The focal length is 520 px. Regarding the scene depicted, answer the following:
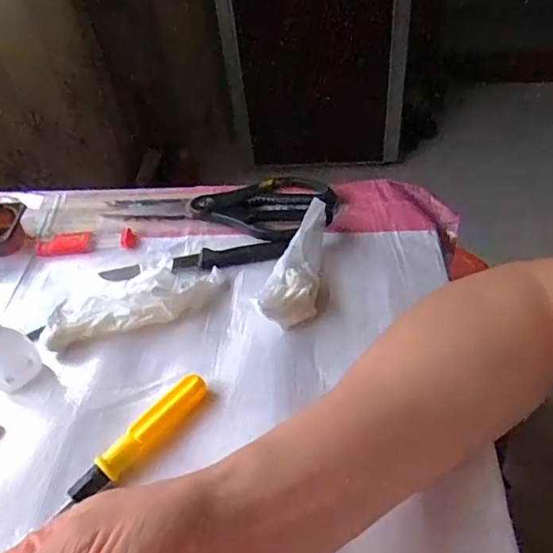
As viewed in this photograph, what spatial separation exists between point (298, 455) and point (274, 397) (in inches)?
4.56

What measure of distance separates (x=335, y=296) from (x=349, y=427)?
18.3 cm

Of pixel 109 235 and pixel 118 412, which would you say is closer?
pixel 118 412

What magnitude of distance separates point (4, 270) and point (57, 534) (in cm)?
34.0

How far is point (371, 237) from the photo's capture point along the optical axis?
466 millimetres

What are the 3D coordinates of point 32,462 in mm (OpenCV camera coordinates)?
(-157, 120, 343)

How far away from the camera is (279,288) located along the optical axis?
15.21 inches

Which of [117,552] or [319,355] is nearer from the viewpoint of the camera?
[117,552]

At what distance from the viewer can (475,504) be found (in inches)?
11.46

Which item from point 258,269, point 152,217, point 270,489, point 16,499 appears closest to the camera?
point 270,489

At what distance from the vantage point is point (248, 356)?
1.231 feet

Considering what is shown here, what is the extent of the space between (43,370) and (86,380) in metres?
0.042

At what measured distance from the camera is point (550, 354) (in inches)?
11.95

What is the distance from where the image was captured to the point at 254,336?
38.9cm

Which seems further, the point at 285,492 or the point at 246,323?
the point at 246,323

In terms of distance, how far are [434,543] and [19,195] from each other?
1.629 feet

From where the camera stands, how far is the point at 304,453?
0.773ft

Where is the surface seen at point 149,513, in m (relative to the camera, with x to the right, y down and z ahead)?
(-0.049, 0.091, 0.202)

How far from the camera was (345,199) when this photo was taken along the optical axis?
1.687 feet

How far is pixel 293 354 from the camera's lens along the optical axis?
0.374m

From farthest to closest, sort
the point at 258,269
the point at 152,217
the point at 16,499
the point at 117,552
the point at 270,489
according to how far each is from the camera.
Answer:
the point at 152,217 → the point at 258,269 → the point at 16,499 → the point at 270,489 → the point at 117,552

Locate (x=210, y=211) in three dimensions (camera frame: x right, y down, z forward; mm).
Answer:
(-62, -62, 489)

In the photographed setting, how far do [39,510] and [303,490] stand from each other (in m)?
0.179
